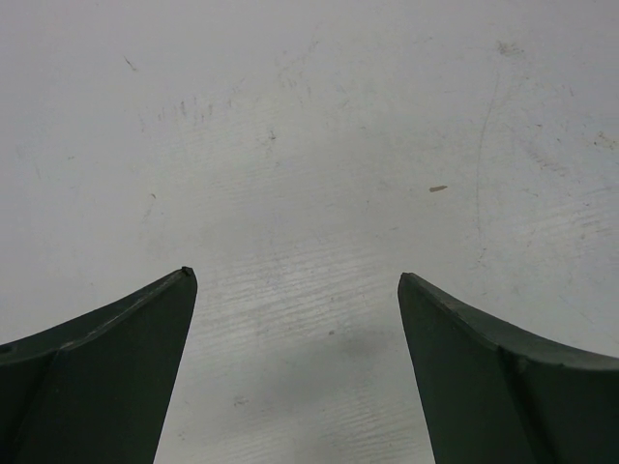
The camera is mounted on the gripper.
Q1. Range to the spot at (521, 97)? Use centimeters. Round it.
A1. 28

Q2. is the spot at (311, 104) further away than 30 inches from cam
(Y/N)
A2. N

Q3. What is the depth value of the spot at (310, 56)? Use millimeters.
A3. 291

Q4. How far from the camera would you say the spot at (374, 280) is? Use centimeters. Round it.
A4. 25

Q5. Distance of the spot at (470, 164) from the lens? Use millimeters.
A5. 266

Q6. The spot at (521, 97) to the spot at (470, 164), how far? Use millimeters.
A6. 68

